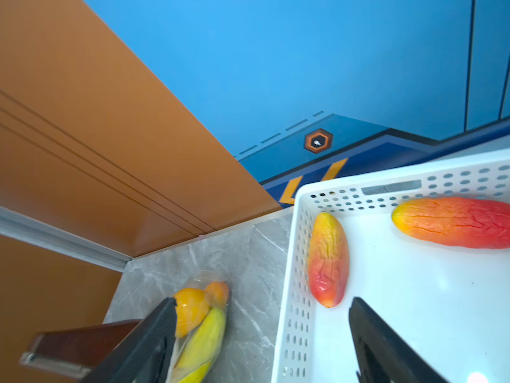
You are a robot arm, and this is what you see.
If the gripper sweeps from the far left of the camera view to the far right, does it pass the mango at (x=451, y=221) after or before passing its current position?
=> After
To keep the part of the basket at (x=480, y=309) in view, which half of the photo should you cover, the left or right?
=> Left
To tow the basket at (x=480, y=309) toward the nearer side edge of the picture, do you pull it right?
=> Yes
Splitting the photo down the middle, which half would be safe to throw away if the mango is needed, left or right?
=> Left
